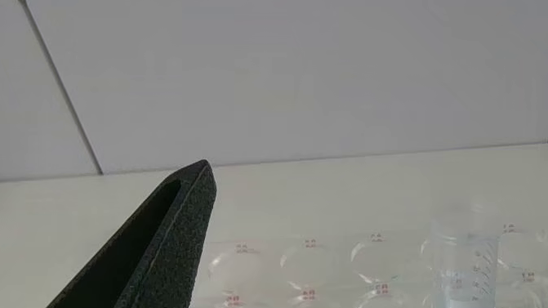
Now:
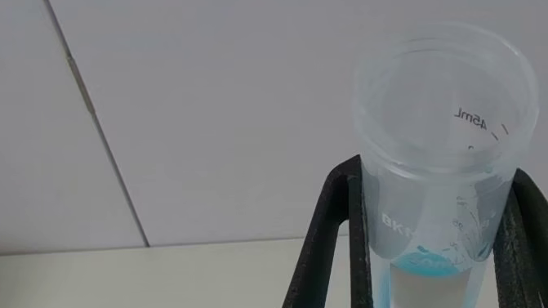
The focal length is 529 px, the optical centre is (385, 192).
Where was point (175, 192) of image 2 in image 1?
[127, 106]
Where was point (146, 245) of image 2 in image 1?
[99, 173]
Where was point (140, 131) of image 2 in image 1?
[81, 28]
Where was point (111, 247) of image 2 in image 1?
[62, 176]
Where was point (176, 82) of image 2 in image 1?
out of view
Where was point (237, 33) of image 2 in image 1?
out of view
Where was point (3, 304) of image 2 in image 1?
out of view
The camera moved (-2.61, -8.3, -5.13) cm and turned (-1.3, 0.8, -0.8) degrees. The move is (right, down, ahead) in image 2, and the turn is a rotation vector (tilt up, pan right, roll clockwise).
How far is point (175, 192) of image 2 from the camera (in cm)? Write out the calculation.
Match in image 1: (127, 106)
Lens distortion: small
Corrected for the turn = (127, 106) rotated by (1.3, -0.8, 0.8) degrees = (118, 89)
Disparity in y = 89 − 192 = -103 px
Pixels from centre = 89 − 192 = -103 px
Depth = (focal length × move down − pixels from centre × move ahead) ÷ disparity = (529 × (-8.3) − (-103) × (-5.13)) ÷ (-103) = (-4390.7 − 528.39) ÷ (-103) = -4919.09 ÷ (-103) = 47.8 cm
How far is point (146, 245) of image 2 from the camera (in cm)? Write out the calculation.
Match in image 1: (99, 173)
Lens distortion: small
Corrected for the turn = (99, 173) rotated by (1.3, -0.8, 0.8) degrees = (89, 157)
Disparity in y = 157 − 245 = -88 px
Pixels from centre = 157 − 192 = -35 px
Depth = (focal length × move down − pixels from centre × move ahead) ÷ disparity = (529 × (-8.3) − (-35) × (-5.13)) ÷ (-88) = (-4390.7 − 179.55) ÷ (-88) = -4570.25 ÷ (-88) = 51.9 cm
